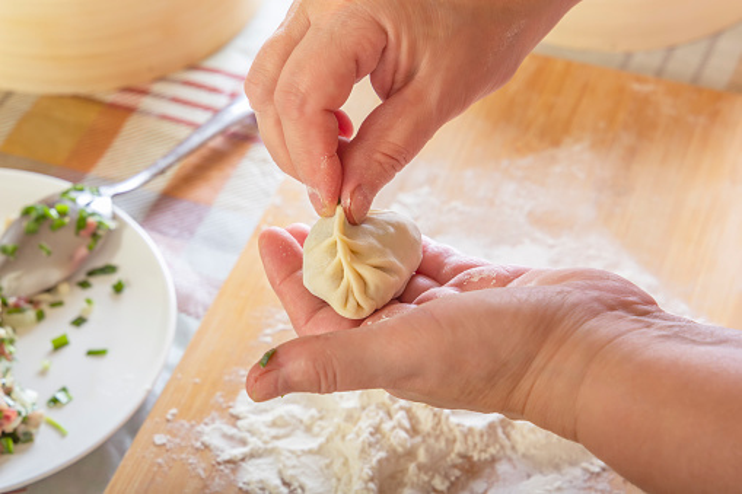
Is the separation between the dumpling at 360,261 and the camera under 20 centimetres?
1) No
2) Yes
1
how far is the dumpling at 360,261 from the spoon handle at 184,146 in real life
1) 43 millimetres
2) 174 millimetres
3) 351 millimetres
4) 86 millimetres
2
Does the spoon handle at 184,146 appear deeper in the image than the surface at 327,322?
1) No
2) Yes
2
